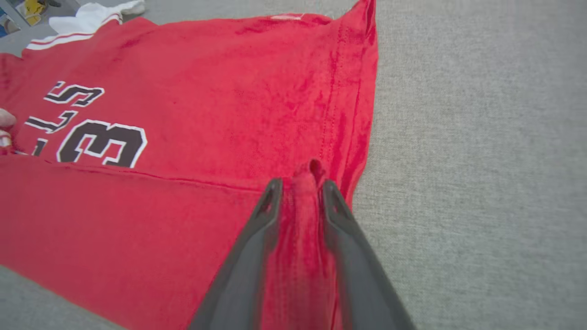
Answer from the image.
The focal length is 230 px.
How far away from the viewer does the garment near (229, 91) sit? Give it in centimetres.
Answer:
Its depth is about 16.1 cm.
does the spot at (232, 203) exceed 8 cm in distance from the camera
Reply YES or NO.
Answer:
YES
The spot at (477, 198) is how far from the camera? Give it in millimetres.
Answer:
Around 113 mm.
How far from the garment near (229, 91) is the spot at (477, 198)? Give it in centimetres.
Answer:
Approximately 16.4 cm.
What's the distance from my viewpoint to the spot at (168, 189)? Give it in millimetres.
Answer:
I'd say 136 mm.
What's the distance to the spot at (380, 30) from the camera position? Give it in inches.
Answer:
Estimated at 7.0 in.
